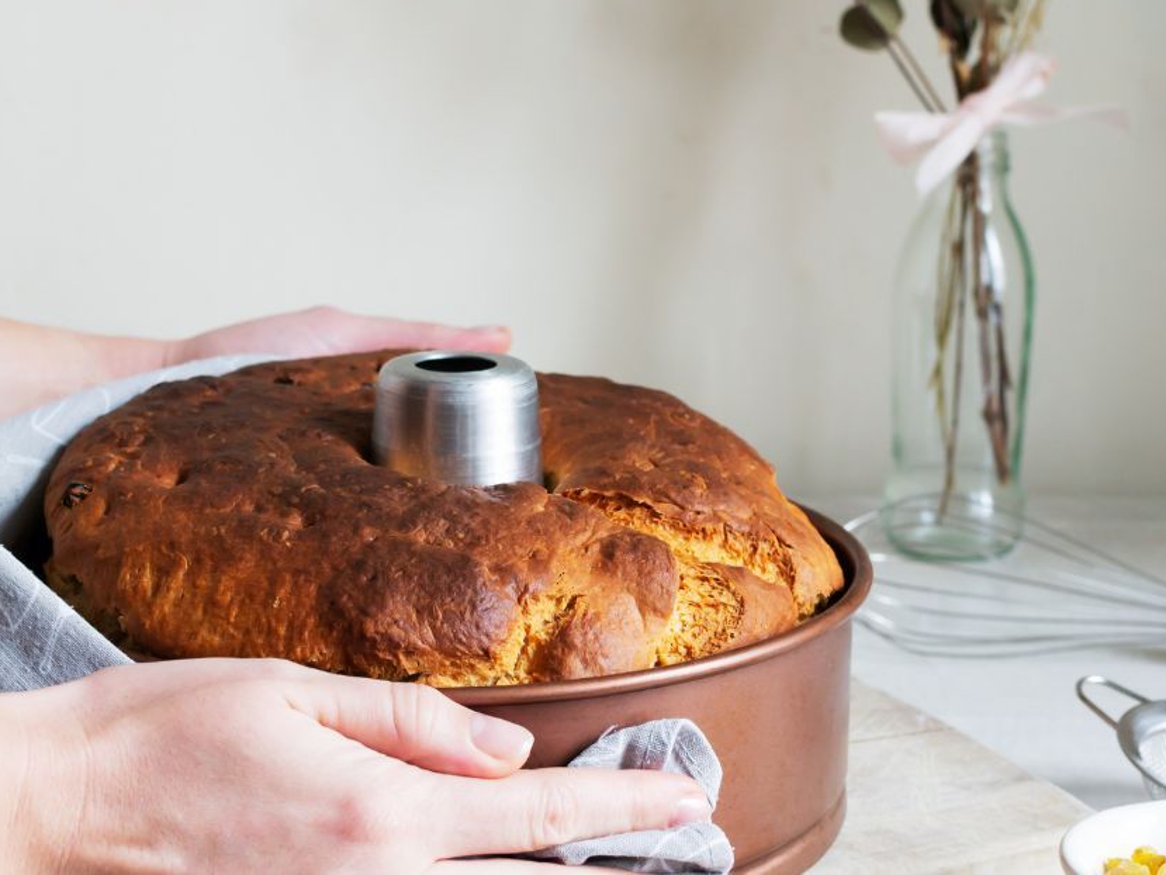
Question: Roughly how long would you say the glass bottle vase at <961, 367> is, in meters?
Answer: Approximately 0.204 meters

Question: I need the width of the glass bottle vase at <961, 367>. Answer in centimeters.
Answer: Approximately 6.3 centimeters

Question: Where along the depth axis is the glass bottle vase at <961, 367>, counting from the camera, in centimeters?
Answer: Approximately 112.0 centimeters

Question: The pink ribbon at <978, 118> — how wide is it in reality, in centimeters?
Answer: Approximately 2.1 centimeters

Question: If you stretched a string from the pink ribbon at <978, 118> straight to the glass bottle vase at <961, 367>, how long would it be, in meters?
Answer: Approximately 0.133 meters

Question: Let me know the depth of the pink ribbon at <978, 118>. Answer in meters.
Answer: Approximately 1.042 meters

